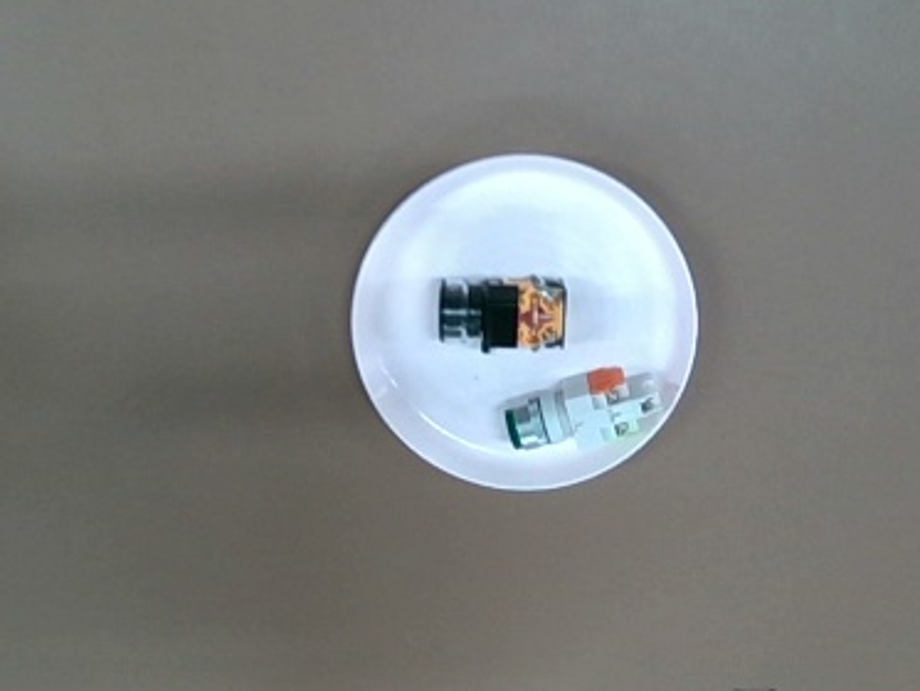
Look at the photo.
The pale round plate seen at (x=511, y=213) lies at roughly 20.0 in from the camera.
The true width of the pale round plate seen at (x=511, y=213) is 7.3 in.
